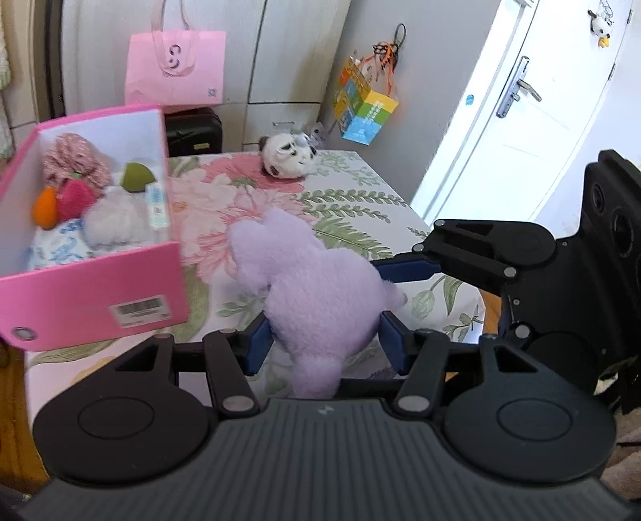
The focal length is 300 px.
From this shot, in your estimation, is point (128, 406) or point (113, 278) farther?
point (113, 278)

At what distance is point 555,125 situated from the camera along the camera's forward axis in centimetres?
83.4

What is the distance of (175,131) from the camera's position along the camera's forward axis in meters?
0.76

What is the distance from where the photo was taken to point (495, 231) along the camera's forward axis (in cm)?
16.9

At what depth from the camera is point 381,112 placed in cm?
83.3

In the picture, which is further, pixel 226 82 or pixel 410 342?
pixel 226 82

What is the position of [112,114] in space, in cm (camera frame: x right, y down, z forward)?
(-28.9, -18.2, 30.3)

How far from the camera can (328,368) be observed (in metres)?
0.14

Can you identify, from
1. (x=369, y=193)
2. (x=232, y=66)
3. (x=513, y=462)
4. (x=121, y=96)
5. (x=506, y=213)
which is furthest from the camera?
(x=506, y=213)

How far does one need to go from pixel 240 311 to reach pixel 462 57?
779 millimetres

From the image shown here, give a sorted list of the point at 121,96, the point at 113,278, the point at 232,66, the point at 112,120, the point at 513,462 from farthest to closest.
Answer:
the point at 232,66, the point at 121,96, the point at 112,120, the point at 113,278, the point at 513,462

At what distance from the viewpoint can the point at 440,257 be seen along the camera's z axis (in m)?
0.18

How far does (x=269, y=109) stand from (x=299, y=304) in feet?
3.75

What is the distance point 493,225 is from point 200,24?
40.17 inches

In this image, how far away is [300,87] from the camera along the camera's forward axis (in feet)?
3.60

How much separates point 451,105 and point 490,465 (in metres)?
0.82

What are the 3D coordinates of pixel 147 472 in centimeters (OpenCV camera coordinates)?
(-3.0, 3.8, 3.3)

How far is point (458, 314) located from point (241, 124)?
105.8cm

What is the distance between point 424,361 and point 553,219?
1.66 meters

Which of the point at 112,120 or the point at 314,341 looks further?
the point at 112,120

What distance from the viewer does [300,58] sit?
39.00 inches

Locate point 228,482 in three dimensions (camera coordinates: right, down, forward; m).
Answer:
(-0.015, 0.038, 0.035)

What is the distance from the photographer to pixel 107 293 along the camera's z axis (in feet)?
0.58
